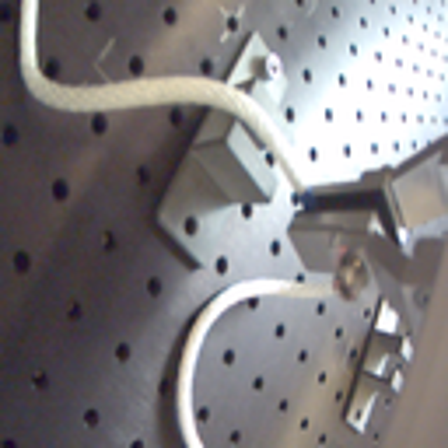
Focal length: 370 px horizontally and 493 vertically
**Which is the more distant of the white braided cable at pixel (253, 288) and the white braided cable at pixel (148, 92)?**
white braided cable at pixel (253, 288)

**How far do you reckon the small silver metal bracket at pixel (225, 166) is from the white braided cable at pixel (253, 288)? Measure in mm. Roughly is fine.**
49

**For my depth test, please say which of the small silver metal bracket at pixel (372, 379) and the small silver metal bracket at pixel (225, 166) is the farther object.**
small silver metal bracket at pixel (372, 379)

